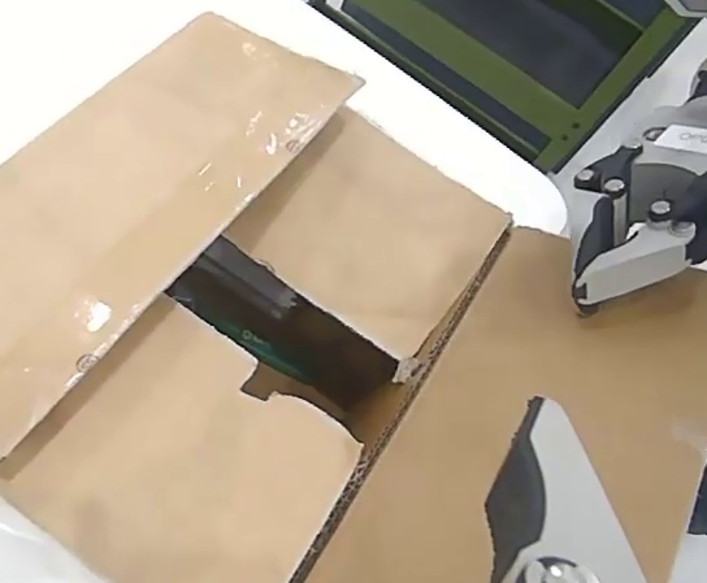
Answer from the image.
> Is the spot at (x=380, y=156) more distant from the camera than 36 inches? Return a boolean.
False
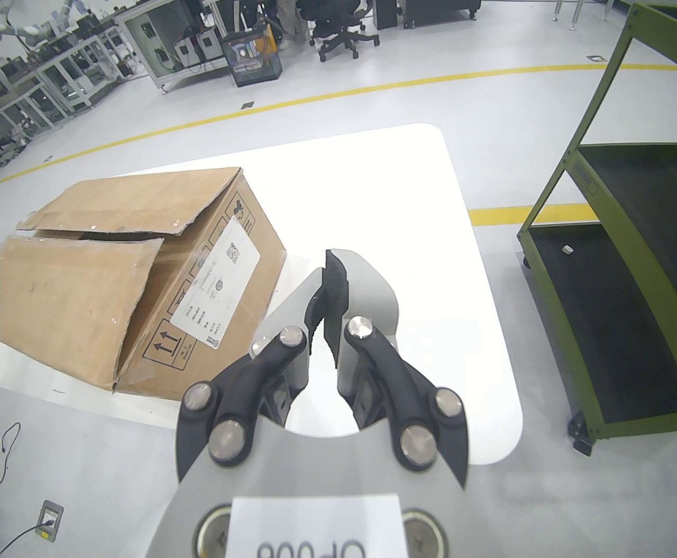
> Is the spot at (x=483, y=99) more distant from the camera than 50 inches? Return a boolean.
True
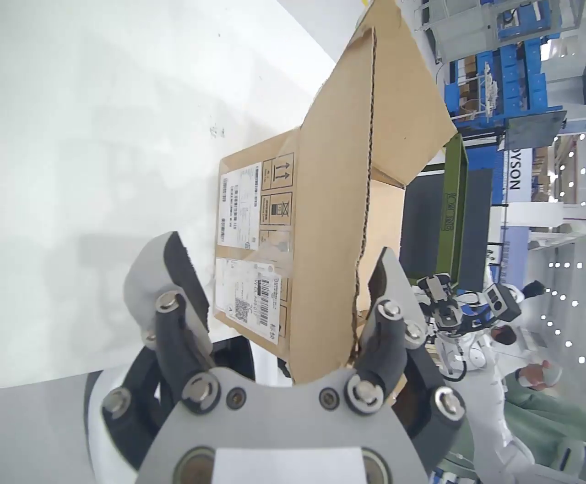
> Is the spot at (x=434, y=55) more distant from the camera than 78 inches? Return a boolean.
True
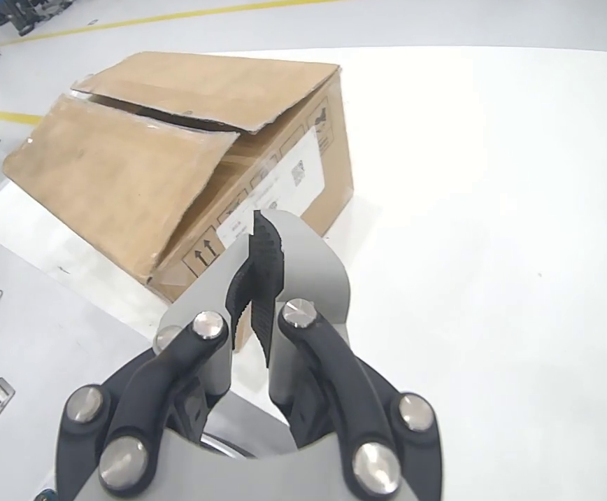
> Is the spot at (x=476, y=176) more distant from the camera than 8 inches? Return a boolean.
True
